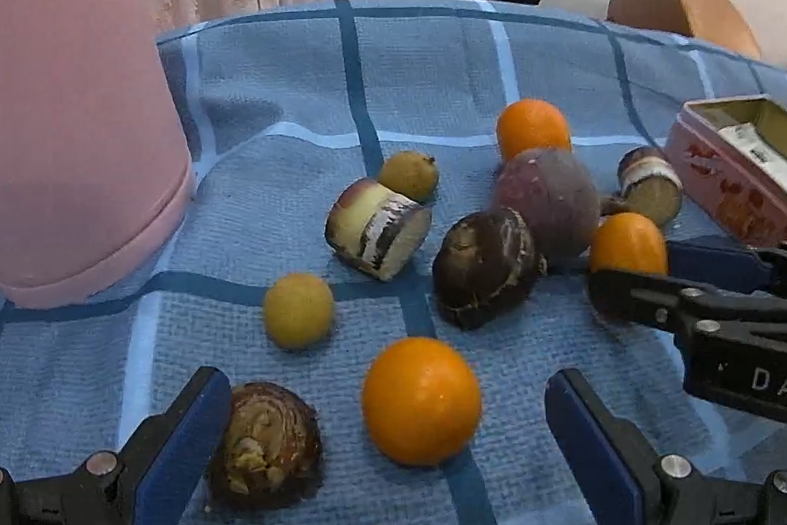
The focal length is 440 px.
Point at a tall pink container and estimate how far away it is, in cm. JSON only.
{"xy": [77, 194], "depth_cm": 14.6}
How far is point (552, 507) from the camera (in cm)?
11.1
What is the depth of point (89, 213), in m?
0.154
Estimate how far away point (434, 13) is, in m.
0.272
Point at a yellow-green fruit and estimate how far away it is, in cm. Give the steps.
Position in the image: (299, 303)
Edges: (298, 273), (298, 349)
Span in the image = 349 - 273 = 76 px
Real span ≈ 2.6 cm
Distance from the camera = focal length * real span / span in the image = 440 * 2.6 / 76 = 15.1 cm
